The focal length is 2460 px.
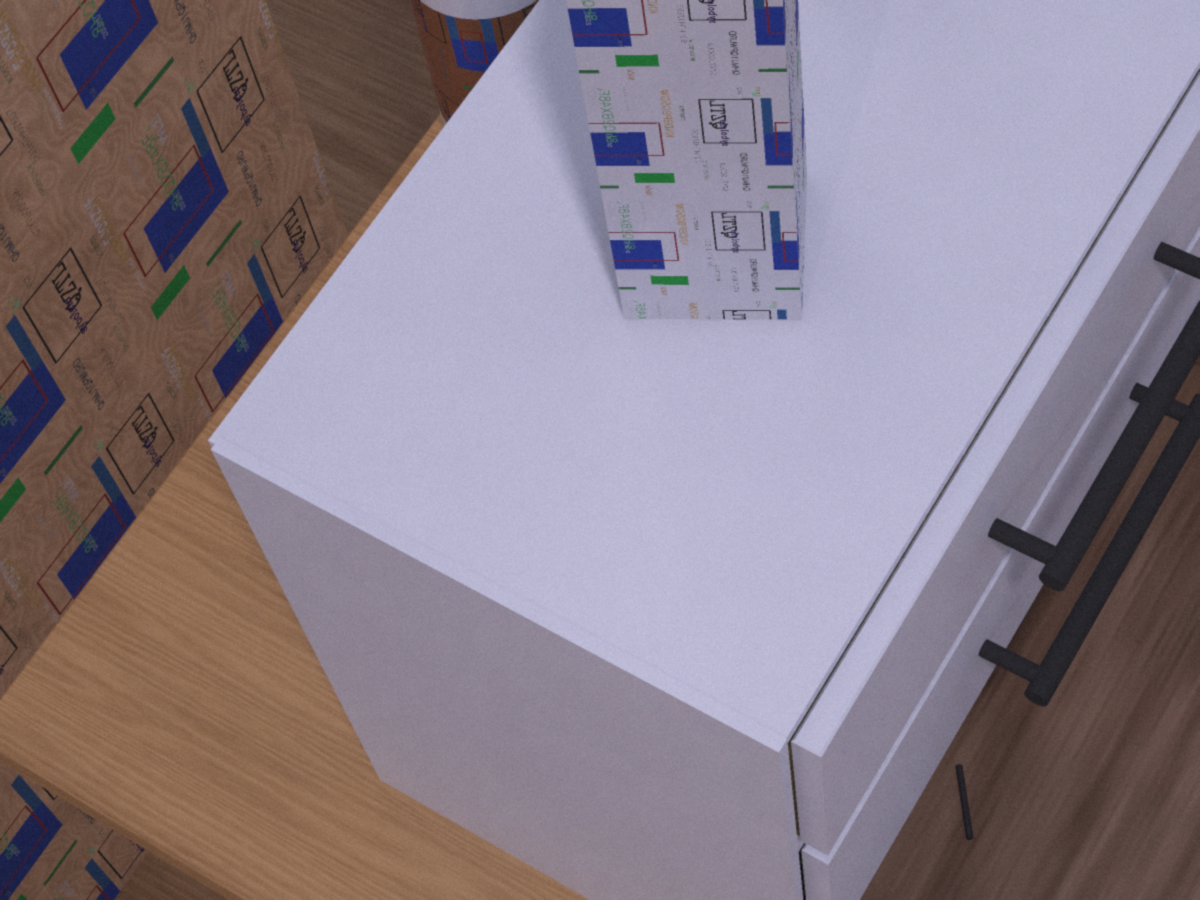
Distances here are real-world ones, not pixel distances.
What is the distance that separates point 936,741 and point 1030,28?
0.984 feet

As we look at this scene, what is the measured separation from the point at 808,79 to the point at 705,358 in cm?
13.3

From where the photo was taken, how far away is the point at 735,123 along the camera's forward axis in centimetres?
81.5

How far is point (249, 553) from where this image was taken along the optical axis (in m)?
1.298

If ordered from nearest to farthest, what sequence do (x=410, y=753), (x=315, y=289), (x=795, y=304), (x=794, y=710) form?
(x=794, y=710) < (x=795, y=304) < (x=410, y=753) < (x=315, y=289)

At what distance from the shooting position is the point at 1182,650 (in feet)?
3.966

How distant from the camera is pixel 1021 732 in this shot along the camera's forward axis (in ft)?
3.929

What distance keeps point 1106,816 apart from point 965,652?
208mm

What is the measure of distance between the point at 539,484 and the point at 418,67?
5.715 feet

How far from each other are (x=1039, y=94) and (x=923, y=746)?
271mm

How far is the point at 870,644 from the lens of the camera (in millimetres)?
867

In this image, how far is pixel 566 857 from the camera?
45.03 inches

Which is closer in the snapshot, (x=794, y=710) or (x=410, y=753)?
(x=794, y=710)

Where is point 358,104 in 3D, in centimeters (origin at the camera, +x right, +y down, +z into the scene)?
(-25.2, -36.1, 257.1)

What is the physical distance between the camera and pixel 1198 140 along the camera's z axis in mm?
964

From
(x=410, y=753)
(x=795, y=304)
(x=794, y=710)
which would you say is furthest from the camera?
(x=410, y=753)

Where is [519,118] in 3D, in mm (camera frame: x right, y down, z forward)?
(-32, -132, 982)

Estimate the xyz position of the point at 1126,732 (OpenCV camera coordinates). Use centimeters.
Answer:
(25.5, 13.7, 119.2)

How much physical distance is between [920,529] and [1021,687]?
0.345m

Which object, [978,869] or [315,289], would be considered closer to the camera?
[978,869]

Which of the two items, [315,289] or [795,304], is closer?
[795,304]

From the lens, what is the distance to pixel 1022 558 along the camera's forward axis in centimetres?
103.1

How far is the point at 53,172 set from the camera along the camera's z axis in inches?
63.71
